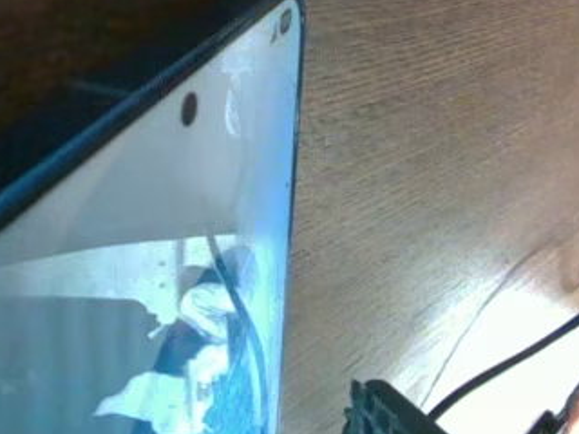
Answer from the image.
Find a phone. Give the pixel, then the depth in m. Answer: (120,346), 0.072 m
